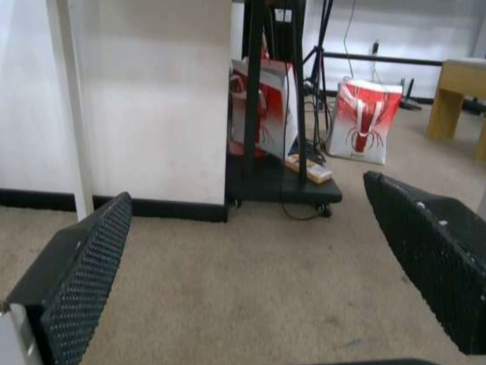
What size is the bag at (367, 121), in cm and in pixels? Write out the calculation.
Actual size ≈ 26.8 cm
Edge pixels: (334, 115), (390, 125)
Apparent size = √((390 − 334)² + (125 − 115)²) = 57 px
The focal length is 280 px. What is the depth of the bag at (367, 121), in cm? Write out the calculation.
Depth = focal length × actual size ÷ apparent size = 280 × 26.8 ÷ 57 = 131.6 cm
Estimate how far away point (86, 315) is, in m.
0.09
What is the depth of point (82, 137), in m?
0.80
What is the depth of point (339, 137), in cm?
145.2
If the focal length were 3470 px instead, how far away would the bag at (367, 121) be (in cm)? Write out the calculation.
Depth = focal length × actual size ÷ apparent size = 3470 × 26.8 ÷ 57 = 1631.5 cm
